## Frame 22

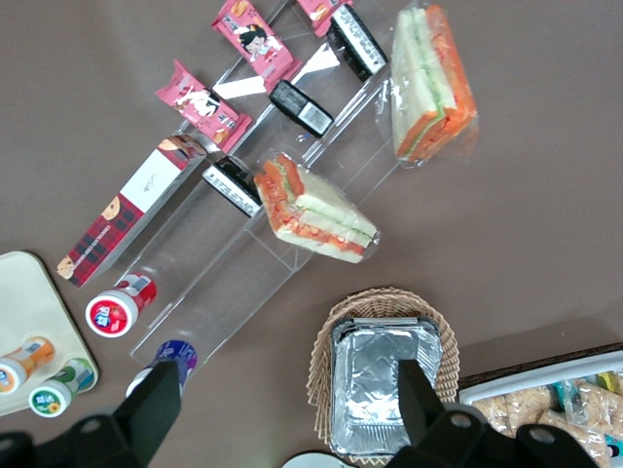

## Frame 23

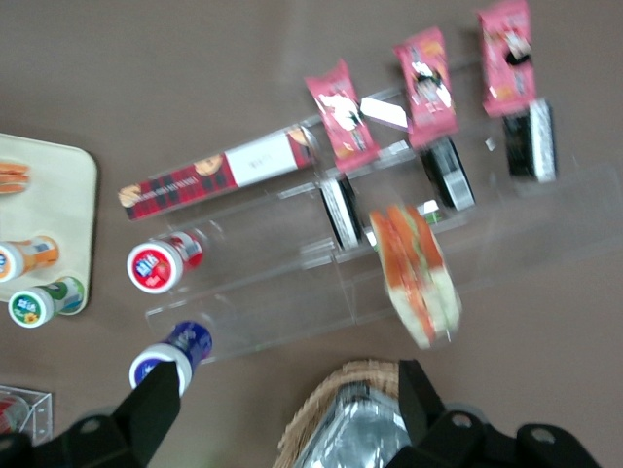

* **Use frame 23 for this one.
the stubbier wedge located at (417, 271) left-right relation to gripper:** right
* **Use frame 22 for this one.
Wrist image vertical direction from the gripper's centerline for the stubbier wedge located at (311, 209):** up
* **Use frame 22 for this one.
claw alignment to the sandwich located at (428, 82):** right by 10.6 cm, then up by 16.1 cm
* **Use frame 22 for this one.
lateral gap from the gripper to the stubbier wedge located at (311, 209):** right by 0.5 cm
